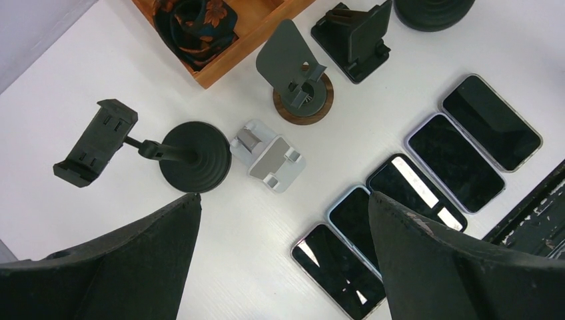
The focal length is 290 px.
**Tell me the along-axis distance from the gripper's tips to the phone stand @ [350, 31]. Roughly is fine.**
Roughly 260 millimetres.

**how far left-right is the phone stand @ [350, 31] relative to the hand
Roughly is fine.**
80 millimetres right.

